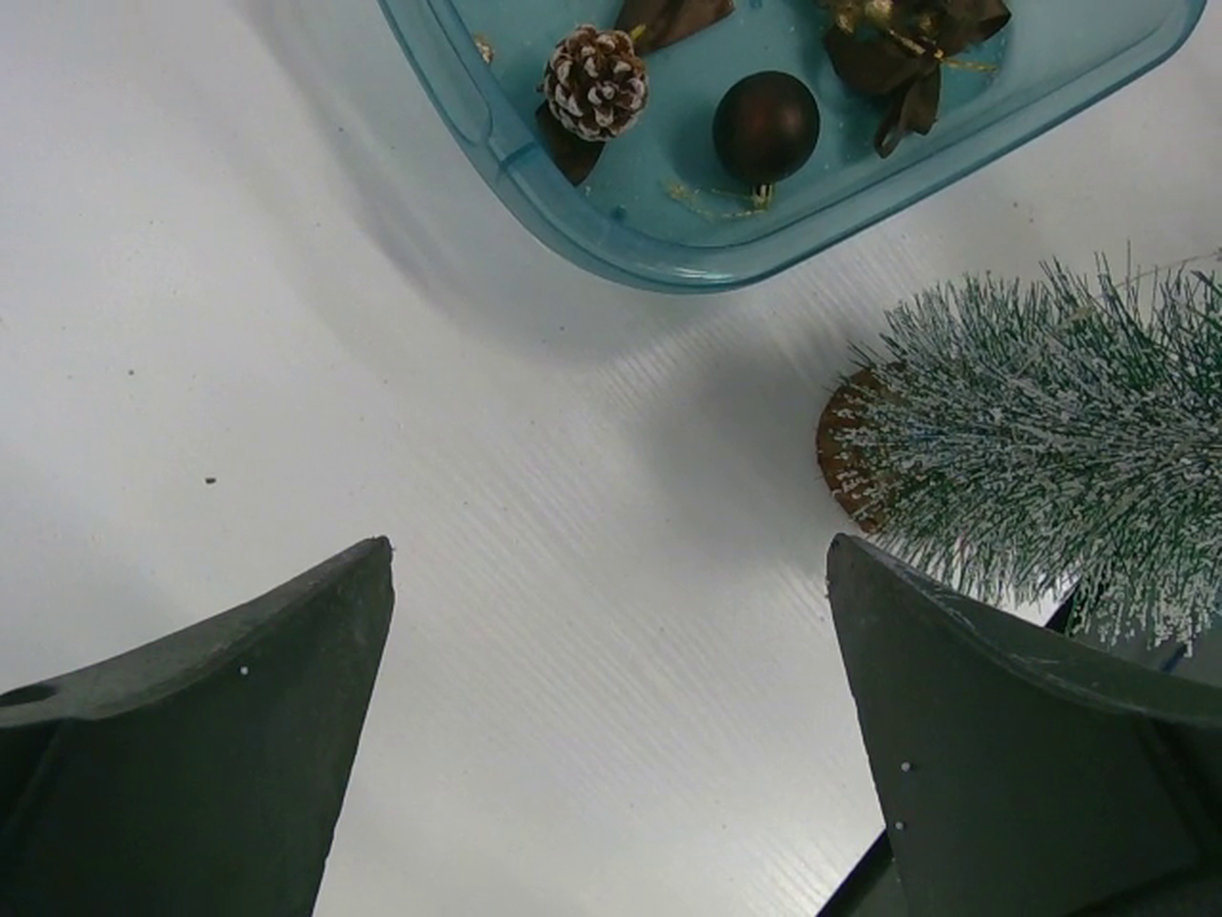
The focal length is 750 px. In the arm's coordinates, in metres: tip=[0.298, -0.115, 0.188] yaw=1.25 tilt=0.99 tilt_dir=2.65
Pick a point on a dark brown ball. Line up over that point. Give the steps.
Dark brown ball: pixel (766, 123)
Spot straight below the gripper: (510, 541)
Error right in the image ≈ 0.104 m
Error up in the image ≈ 0.179 m
Image right, in the arm's axes = (cos(yaw), sin(yaw)) = (cos(1.25), sin(1.25)) = (0.315, 0.949)
Image up, in the arm's axes = (-sin(yaw), cos(yaw)) = (-0.949, 0.315)
Move = error right · image right + error up · image up = 0.104 · (0.315, 0.949) + 0.179 · (-0.949, 0.315) = (-0.137, 0.155) m
Goal = tip + move = (0.298, -0.115) + (-0.137, 0.155) = (0.161, 0.040) m
Length of the move = √((-0.137)² + 0.155²) = 0.207 m
Lined up before moving (within 0.02 m)? 0.207 ≥ 0.02, so no
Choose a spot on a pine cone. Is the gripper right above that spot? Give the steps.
Pine cone: pixel (596, 81)
Spot straight below the gripper: (510, 541)
Error right in the image ≈ 0.029 m
Error up in the image ≈ 0.189 m
Image right, in the arm's axes = (cos(yaw), sin(yaw)) = (cos(1.25), sin(1.25)) = (0.315, 0.949)
Image up, in the arm's axes = (-sin(yaw), cos(yaw)) = (-0.949, 0.315)
Move = error right · image right + error up · image up = 0.029 · (0.315, 0.949) + 0.189 · (-0.949, 0.315) = (-0.170, 0.087) m
Goal = tip + move = (0.298, -0.115) + (-0.170, 0.087) = (0.128, -0.028) m
Length of the move = √((-0.170)² + 0.087²) = 0.191 m
Lined up (within 0.02 m)? 0.191 ≥ 0.02, so no
